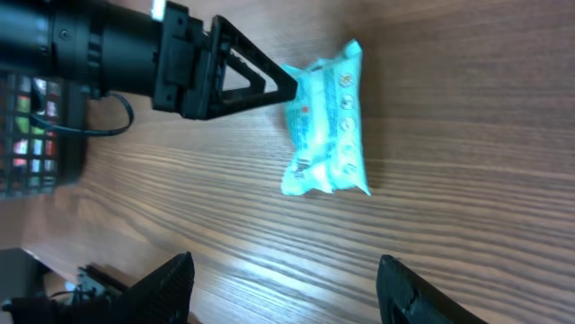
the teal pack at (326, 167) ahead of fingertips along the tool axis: 154 mm
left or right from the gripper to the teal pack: right
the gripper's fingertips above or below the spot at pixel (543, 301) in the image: above
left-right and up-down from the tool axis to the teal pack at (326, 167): right 35 mm / down 38 mm
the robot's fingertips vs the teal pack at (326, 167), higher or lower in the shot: lower
